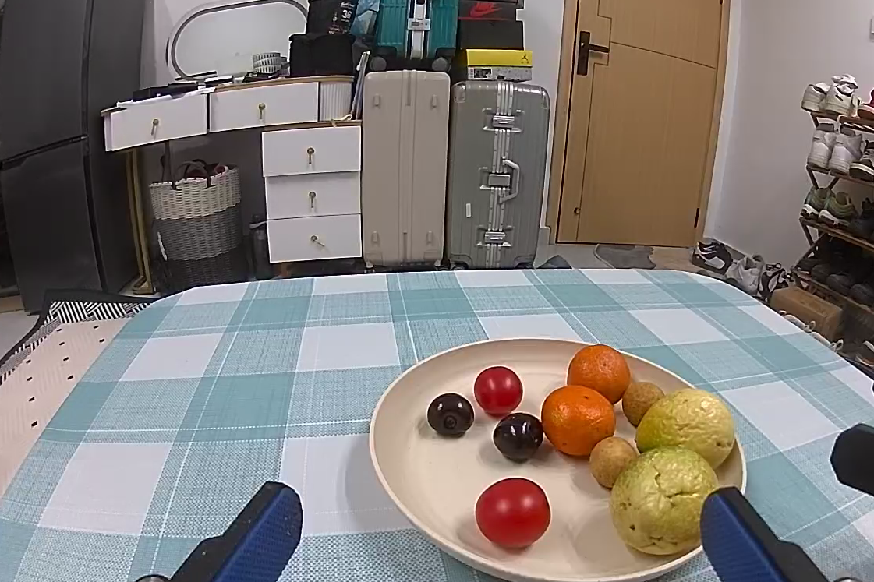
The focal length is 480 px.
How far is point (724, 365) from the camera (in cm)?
43.4
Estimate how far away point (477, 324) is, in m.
0.470
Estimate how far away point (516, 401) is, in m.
0.325
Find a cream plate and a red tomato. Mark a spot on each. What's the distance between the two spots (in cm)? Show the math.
Cream plate: pixel (433, 477), depth ≈ 27.4 cm
Red tomato: pixel (511, 512), depth ≈ 21.9 cm
Difference in the image plane ≈ 4.5 cm
Depth difference = 27.4 - 21.9 = 5.5 cm
Straight-line distance = sqrt(difference in the image plane^2 + depth difference^2) = sqrt(4.5^2 + 5.5^2) = 7.1 cm
